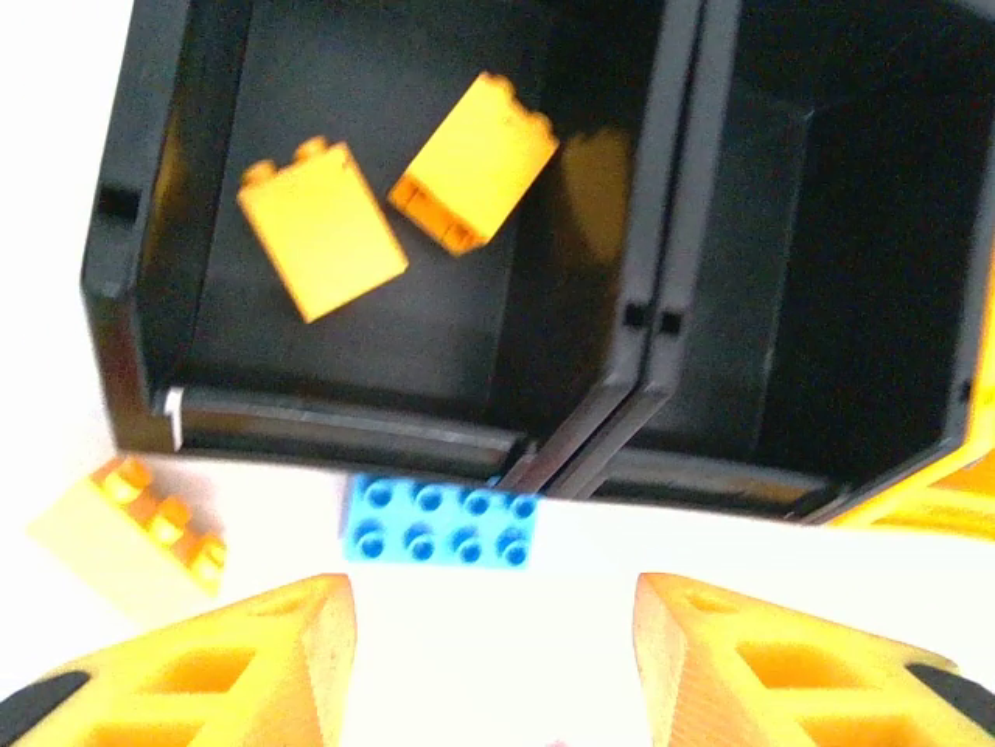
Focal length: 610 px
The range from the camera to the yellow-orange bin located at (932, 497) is 23.1 centimeters.
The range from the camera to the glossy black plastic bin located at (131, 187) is 11.3 centimeters.
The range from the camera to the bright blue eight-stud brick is 19.7 centimeters.
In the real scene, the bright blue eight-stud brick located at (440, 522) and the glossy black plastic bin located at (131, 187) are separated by 12.9 centimeters, point to point.
